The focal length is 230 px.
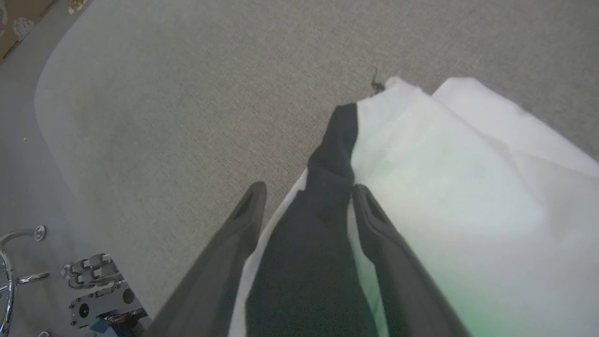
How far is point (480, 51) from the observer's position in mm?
143

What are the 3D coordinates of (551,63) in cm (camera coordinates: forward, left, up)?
(13.6, -15.8, 6.6)

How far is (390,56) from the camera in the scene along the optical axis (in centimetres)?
15.4

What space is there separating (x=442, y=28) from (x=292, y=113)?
0.388 ft

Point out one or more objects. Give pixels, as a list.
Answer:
- black strip (328,154)

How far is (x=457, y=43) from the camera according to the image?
0.148m

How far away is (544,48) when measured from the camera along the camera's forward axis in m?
0.138

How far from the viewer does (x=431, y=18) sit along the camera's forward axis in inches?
6.21

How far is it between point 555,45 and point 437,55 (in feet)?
0.255

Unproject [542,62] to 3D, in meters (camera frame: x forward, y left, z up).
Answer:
(0.135, -0.151, 0.066)

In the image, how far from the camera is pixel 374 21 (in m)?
0.165

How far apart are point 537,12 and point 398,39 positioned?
0.094m

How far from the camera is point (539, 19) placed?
0.144 metres

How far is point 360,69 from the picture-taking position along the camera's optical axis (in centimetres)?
15.6
